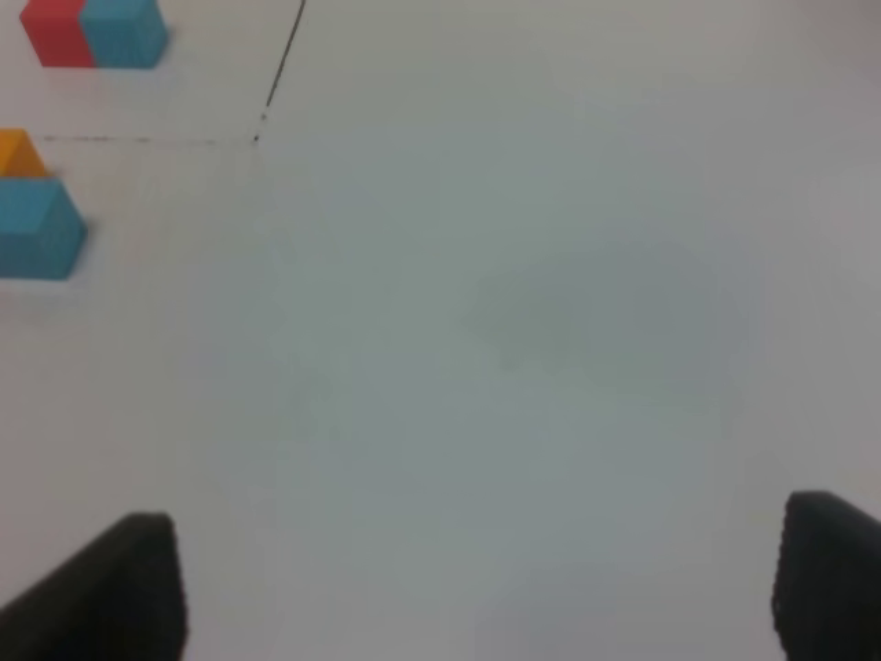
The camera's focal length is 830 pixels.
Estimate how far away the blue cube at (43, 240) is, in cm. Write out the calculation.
Physical size ~ 5.5 cm
Endpoints: (43, 176), (43, 278)
Size in the image = 278 - 176 = 102 px
Distance from the camera = focal length * physical size / size in the image = 830 * 5.5 / 102 = 44.8 cm
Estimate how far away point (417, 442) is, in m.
0.391
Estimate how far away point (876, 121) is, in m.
0.525
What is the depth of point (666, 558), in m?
0.353
